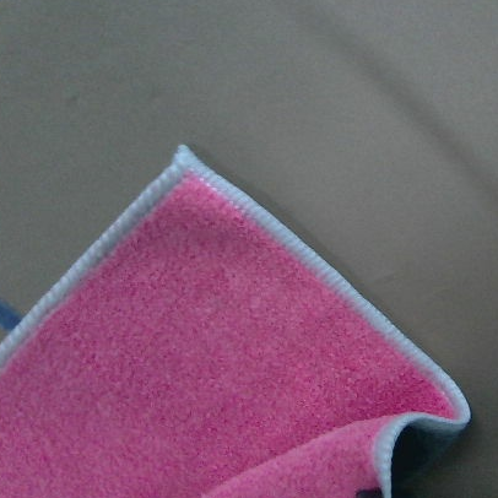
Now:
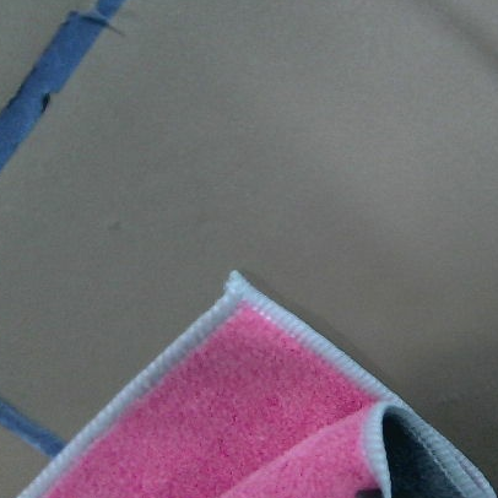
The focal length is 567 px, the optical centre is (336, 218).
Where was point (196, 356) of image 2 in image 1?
[146, 224]
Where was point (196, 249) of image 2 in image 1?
[148, 123]
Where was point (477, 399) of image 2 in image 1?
[410, 274]
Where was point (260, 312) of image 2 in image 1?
[206, 183]
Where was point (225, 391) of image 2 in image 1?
[173, 263]
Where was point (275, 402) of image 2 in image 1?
[221, 274]
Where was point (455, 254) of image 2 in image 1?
[387, 132]
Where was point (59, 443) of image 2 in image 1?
[16, 314]
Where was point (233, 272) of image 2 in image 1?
[181, 145]
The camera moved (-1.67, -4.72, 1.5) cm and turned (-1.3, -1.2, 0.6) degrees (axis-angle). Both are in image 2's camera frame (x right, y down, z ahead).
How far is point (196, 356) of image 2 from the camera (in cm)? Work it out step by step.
In image 1: (146, 224)
Lens distortion: small
Corrected for the turn = (146, 224) rotated by (1.3, 1.2, -0.6) degrees = (159, 213)
Parallax in y = 213 - 356 = -143 px
Pixels from centre = 213 - 218 = -5 px
Depth = (focal length · move down - pixels from centre · move ahead) / parallax = (567 · (-4.72) - (-5) · 1.5) / (-143) = (-2676.24 - (-7.5)) / (-143) = -2668.74 / (-143) = 18.7 cm
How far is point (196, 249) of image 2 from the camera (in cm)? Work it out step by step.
In image 1: (148, 123)
Lens distortion: small
Corrected for the turn = (148, 123) rotated by (1.3, 1.2, -0.6) degrees = (159, 112)
Parallax in y = 112 - 249 = -137 px
Pixels from centre = 112 - 218 = -106 px
Depth = (focal length · move down - pixels from centre · move ahead) / parallax = (567 · (-4.72) - (-106) · 1.5) / (-137) = (-2676.24 - (-159)) / (-137) = -2517.24 / (-137) = 18.4 cm
